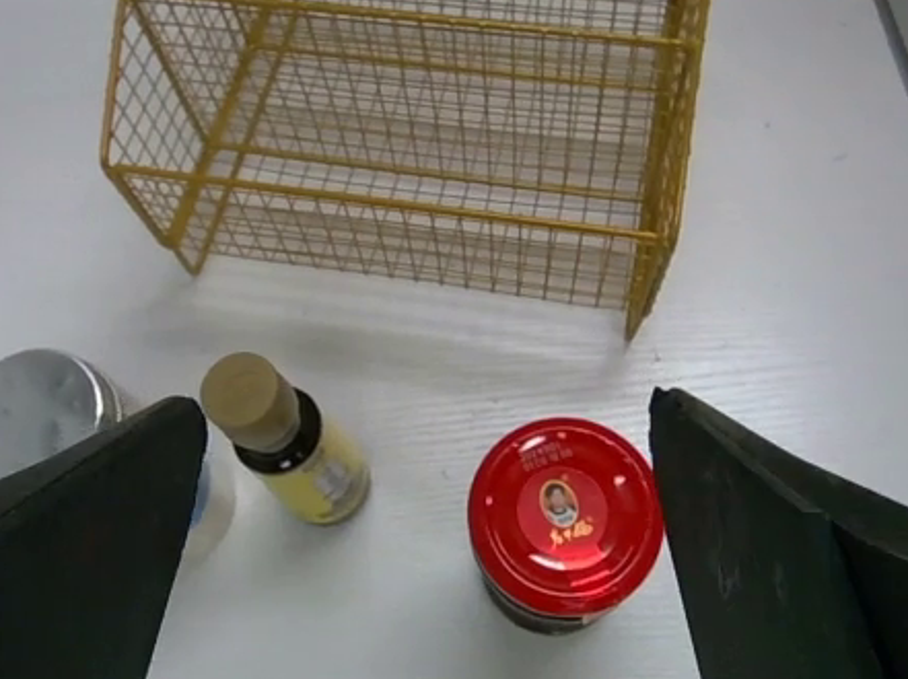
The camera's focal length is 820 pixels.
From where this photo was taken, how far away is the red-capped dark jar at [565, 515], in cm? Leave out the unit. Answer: 27.2
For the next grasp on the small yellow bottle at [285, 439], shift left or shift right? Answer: left
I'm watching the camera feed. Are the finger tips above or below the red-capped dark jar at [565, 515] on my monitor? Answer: above
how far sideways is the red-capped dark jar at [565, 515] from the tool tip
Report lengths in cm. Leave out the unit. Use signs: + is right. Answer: +4.3
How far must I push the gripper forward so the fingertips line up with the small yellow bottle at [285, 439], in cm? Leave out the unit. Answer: 7.2
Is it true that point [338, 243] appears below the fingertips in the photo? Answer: no
